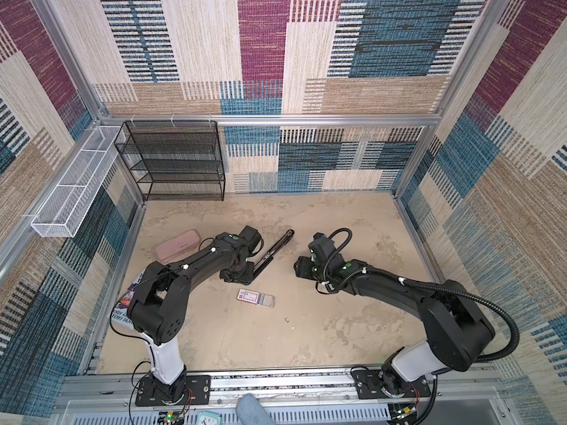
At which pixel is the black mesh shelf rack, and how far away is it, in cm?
(169, 160), 112.5 cm
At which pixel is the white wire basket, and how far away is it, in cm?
(63, 212), 71.8 cm
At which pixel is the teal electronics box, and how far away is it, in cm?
(207, 417), 68.6 cm
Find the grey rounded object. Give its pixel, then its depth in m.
(250, 411), 0.688 m
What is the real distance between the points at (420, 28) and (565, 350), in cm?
89.2
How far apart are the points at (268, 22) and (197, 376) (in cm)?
101.7
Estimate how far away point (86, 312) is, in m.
0.870
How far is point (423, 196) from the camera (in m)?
1.109
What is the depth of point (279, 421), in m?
0.706
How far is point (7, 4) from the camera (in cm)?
61.8
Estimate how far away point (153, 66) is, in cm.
83.6
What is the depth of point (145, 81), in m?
0.866
